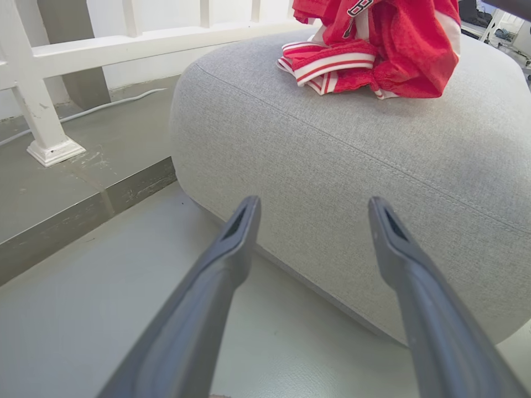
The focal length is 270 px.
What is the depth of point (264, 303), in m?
0.460
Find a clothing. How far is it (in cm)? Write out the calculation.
Pixel: (394, 49)
Endpoints: (282, 49), (459, 49)
Apparent span = 459 - 282 = 177 px
Real span ≈ 19.9 cm
Depth = focal length · real span / apparent span = 270 · 19.9 / 177 = 30.4 cm
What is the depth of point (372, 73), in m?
0.306
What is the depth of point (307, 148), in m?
0.301
